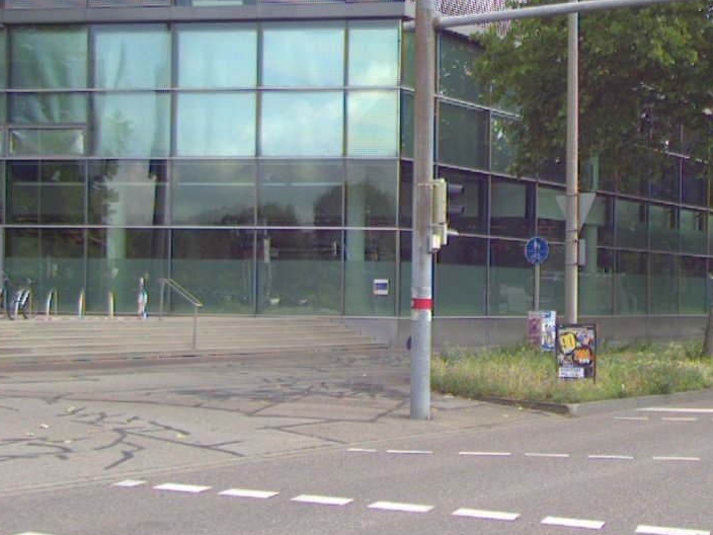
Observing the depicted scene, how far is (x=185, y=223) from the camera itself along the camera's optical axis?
101 feet

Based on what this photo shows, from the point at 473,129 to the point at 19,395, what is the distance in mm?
31760

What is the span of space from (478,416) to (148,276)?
1248 inches

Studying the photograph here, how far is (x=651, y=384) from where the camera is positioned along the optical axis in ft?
53.7

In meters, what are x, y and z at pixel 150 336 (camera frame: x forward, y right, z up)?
(23.21, -4.73, -1.54)

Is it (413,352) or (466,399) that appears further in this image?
(413,352)

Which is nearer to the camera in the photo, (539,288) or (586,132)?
(586,132)

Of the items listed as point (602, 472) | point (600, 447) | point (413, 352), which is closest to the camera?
point (602, 472)

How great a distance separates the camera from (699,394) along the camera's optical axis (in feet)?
56.2

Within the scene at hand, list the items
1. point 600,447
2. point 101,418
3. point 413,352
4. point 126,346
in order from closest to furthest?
point 600,447
point 101,418
point 126,346
point 413,352

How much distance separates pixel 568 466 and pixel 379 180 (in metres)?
20.5

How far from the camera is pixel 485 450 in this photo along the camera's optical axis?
10555 millimetres

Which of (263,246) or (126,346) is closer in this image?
(126,346)

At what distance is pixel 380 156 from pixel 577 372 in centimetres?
1411

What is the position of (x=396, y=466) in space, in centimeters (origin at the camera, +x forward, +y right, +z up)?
(958, 40, -186)

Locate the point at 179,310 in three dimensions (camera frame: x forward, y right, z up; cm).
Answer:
(2964, -519, -123)

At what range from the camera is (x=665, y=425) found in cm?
1296

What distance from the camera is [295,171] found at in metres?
30.1

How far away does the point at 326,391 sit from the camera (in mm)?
15812

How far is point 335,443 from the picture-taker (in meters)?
11.1

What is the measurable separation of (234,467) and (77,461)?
1.53m

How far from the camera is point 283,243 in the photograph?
181 feet

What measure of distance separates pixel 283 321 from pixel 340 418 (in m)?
14.0
